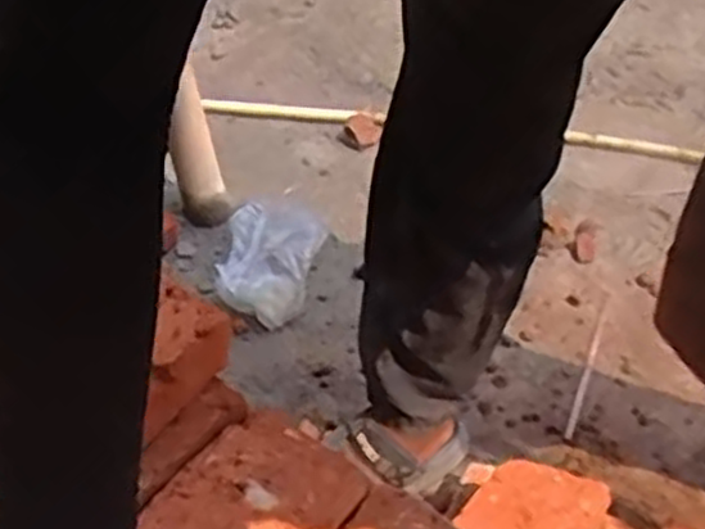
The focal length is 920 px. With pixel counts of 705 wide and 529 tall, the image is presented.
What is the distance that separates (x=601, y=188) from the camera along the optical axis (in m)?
1.59

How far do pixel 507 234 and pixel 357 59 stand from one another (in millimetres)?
1183

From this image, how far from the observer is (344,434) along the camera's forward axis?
3.837 feet

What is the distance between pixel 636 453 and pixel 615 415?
0.06m

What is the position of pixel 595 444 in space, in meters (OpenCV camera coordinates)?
(0.312, 0.233, 1.220)

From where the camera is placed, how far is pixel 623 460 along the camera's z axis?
1.20 m

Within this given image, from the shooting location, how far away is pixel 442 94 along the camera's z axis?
0.77 metres

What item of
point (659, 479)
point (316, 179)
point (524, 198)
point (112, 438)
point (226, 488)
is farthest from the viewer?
point (316, 179)

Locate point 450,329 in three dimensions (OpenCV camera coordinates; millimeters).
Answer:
(102, 68, 980)

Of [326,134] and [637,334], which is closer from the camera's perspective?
[637,334]

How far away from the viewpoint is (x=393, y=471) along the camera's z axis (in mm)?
1085

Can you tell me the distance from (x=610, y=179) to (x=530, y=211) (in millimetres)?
750

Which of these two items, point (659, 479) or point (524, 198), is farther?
point (659, 479)

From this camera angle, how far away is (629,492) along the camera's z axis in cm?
117.2

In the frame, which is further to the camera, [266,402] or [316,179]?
[316,179]

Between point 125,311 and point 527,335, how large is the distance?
40.74 inches

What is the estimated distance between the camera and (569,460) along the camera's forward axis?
119.9 cm

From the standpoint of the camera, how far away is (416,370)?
105.8 centimetres

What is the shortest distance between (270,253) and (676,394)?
591mm

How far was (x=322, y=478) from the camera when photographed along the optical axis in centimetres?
60.1

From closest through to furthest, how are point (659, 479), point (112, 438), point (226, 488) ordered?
point (112, 438)
point (226, 488)
point (659, 479)

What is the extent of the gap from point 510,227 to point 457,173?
0.375 feet

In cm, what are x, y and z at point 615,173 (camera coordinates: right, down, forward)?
(44.7, -15.5, 161.6)
